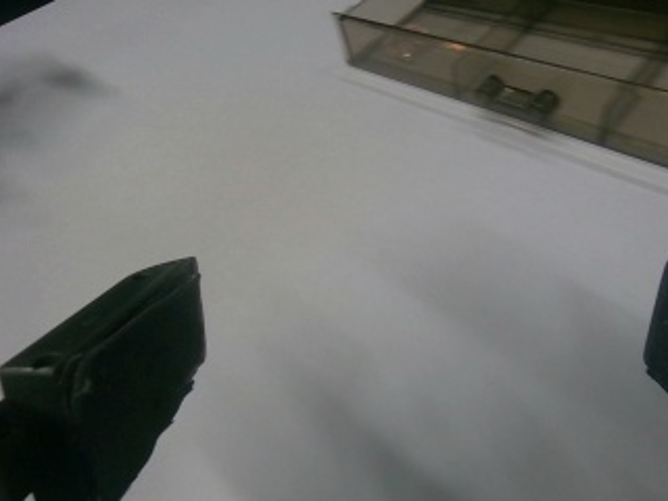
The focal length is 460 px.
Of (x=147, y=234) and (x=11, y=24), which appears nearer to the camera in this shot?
(x=147, y=234)

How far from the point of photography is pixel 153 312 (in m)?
0.07

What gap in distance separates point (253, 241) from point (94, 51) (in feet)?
0.94

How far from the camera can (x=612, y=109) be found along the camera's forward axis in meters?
0.16

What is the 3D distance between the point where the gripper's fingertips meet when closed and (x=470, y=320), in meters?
0.05

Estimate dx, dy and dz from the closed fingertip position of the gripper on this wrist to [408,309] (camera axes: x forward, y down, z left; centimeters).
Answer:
(4.4, 1.4, -0.6)

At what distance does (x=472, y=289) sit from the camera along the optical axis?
0.15 metres

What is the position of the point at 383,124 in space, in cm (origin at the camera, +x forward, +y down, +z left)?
(22.2, -6.2, -2.5)

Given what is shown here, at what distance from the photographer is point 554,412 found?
0.397ft

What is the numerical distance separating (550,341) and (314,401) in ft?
0.25

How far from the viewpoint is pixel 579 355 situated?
128 mm

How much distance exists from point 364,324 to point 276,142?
0.12 m

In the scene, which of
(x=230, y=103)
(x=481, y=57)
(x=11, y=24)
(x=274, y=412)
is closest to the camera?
(x=274, y=412)

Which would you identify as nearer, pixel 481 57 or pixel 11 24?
pixel 481 57

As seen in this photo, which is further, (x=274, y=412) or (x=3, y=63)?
(x=3, y=63)

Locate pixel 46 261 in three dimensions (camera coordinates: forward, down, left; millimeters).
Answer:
(226, 5, 134)

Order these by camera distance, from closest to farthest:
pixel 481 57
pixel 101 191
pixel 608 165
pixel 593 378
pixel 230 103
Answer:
pixel 593 378 < pixel 608 165 < pixel 481 57 < pixel 101 191 < pixel 230 103

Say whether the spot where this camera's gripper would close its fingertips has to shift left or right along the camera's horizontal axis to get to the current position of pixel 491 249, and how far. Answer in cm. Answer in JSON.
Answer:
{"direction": "right", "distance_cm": 3.7}

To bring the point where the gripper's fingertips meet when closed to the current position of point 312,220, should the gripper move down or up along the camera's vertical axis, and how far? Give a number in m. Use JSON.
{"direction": "up", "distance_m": 0.019}

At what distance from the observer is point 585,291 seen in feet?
0.46

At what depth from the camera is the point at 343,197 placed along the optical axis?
19.8cm

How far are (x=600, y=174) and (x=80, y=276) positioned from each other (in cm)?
22.4

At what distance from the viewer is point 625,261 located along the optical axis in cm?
14.1

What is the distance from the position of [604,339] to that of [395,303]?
0.07m

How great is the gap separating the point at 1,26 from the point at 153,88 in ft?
0.98

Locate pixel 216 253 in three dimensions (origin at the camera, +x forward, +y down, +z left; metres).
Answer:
(0.198, 0.001, 0.049)

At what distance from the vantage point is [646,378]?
0.12m
